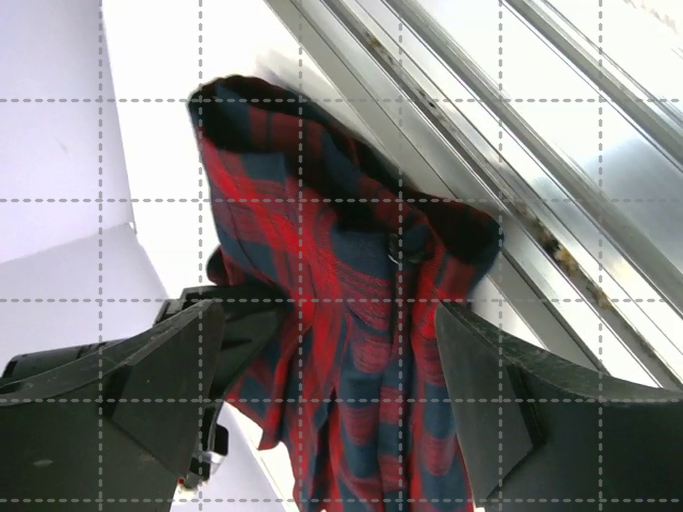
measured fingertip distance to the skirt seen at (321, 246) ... 45 mm
